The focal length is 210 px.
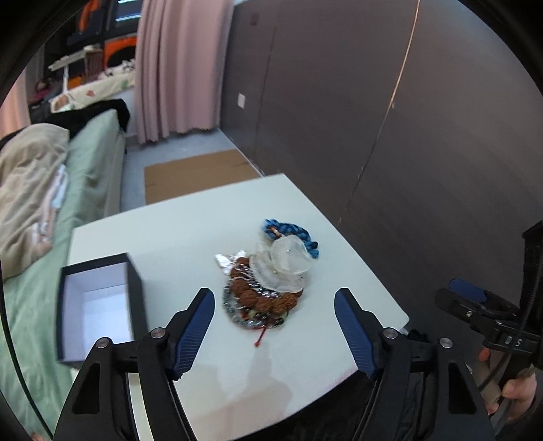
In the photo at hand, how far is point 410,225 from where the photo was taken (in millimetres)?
528

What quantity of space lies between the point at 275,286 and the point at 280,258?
36 mm

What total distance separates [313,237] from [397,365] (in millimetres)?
278

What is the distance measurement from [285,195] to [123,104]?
127.0 cm

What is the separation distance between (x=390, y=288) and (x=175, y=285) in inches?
27.09

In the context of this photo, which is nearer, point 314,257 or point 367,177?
point 314,257

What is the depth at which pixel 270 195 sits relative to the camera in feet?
1.245

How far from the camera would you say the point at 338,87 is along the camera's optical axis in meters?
0.577

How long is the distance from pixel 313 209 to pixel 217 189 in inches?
7.02

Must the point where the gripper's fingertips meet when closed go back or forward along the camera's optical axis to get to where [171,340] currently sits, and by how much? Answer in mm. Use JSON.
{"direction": "back", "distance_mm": 63}

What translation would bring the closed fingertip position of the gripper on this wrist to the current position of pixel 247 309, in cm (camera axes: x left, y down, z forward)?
(2.8, 4.8, 9.1)

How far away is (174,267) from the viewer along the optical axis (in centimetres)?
25.3

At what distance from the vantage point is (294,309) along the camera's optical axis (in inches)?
9.53

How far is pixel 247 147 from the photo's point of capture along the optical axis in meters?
1.318

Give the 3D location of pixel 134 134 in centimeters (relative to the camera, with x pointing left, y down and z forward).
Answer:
(109.3, -79.9, 123.1)

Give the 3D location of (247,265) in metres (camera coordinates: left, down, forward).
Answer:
(0.031, 0.036, 0.251)

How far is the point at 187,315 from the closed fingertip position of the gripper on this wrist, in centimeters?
6.1

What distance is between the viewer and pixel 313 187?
879 millimetres

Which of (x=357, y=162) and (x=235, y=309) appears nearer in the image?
(x=235, y=309)

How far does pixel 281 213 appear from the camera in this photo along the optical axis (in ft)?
1.155

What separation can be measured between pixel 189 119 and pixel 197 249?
1.594 metres

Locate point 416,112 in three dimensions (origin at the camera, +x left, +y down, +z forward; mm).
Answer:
(-387, -333, 392)

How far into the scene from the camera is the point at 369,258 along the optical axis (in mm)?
708

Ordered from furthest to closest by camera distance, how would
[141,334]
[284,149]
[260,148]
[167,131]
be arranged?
[167,131] → [260,148] → [284,149] → [141,334]

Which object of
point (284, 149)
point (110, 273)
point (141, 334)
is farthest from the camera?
point (284, 149)

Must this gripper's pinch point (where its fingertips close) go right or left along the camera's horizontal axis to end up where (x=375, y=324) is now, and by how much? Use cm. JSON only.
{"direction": "right", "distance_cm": 4.4}

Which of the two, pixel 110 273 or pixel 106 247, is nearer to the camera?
pixel 110 273
